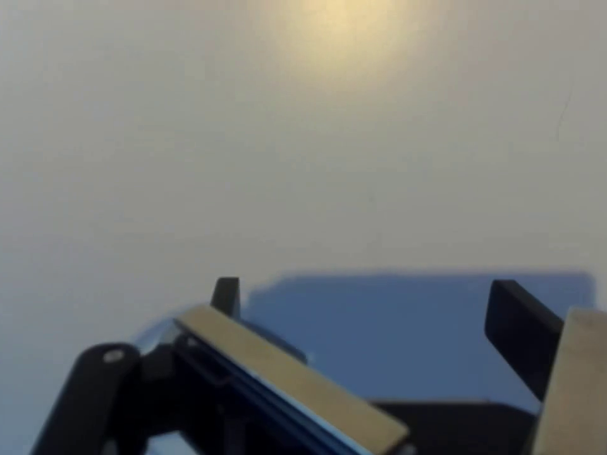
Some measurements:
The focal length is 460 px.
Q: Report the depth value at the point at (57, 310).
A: ~30.8 centimetres
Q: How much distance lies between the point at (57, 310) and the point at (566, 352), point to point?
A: ~30.3 centimetres
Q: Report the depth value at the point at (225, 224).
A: ~27.6 centimetres
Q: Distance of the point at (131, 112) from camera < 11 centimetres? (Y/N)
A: N
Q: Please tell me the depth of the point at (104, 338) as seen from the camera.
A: ~30.6 centimetres
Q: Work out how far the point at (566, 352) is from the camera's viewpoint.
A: ~11.0 centimetres
